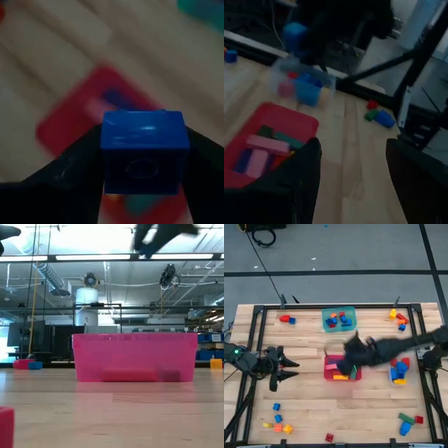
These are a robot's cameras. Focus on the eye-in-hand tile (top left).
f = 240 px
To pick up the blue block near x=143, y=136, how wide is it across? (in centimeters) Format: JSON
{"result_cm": 2.9}
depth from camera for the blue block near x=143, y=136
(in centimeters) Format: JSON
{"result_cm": 8.3}
